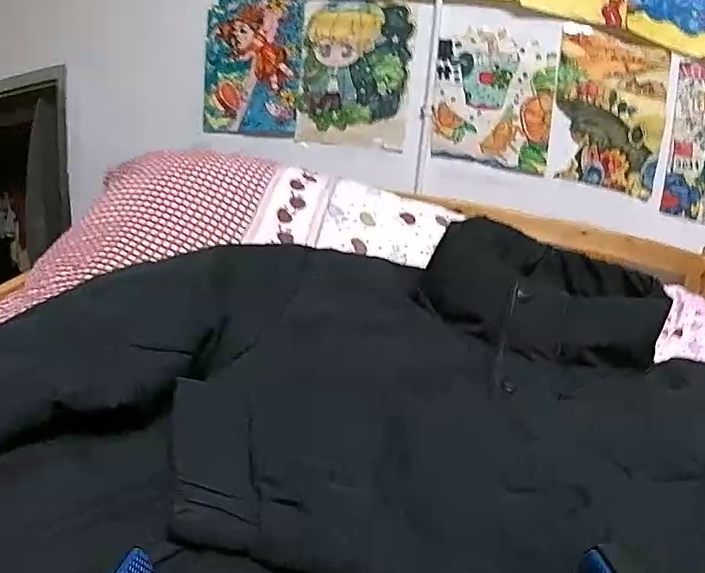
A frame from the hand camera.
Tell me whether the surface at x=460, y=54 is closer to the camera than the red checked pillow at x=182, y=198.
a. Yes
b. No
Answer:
b
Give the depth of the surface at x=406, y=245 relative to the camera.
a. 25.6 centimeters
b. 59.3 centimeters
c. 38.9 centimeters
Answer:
b
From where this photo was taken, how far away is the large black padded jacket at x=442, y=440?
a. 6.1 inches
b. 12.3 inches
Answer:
b
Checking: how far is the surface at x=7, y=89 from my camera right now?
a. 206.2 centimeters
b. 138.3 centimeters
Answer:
b
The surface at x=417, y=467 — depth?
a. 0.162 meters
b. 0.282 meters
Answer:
b
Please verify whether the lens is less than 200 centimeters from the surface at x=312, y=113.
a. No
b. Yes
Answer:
b
